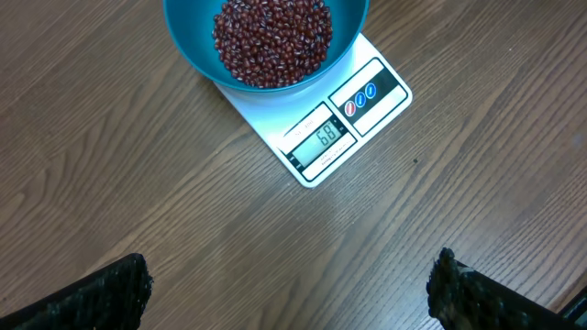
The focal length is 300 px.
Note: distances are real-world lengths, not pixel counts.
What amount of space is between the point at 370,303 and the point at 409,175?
143 mm

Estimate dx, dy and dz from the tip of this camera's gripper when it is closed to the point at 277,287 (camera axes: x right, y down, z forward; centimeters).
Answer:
(-1.7, 9.7, 22.4)

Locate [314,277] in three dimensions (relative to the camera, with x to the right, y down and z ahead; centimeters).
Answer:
(2.1, 11.9, 31.8)

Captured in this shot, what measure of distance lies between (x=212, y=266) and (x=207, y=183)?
9.0 cm

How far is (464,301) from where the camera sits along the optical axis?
80mm

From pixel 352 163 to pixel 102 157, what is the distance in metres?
0.286

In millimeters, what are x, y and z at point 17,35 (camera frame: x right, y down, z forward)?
(-338, -160, 362)

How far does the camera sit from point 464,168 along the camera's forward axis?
0.320 meters

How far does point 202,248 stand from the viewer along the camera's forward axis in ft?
1.072

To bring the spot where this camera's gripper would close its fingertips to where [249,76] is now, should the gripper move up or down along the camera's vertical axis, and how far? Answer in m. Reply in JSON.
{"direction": "up", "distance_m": 0.120}

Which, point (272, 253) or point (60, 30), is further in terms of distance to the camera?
point (60, 30)

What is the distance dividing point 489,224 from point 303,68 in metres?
0.254

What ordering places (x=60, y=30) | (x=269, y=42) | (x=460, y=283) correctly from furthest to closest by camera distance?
(x=60, y=30)
(x=269, y=42)
(x=460, y=283)

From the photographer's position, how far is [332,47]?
0.289m

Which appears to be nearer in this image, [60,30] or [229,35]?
[229,35]

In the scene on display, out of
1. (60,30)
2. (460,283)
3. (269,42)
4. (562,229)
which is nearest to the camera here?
(460,283)

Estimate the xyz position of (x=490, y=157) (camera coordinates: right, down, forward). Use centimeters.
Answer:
(21.1, -0.9, 31.9)

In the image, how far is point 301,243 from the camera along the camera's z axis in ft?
1.056

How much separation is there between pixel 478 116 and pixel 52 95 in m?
0.492

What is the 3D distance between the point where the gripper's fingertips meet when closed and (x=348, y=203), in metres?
0.235

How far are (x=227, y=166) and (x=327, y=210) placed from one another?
0.396 ft

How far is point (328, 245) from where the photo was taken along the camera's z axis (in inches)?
12.61

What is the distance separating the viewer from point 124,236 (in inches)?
13.10

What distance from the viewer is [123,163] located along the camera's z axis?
0.340 meters

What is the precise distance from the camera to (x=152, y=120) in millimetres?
343

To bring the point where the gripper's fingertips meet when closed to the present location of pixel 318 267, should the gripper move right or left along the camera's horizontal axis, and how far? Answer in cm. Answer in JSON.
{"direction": "right", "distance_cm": 2.7}
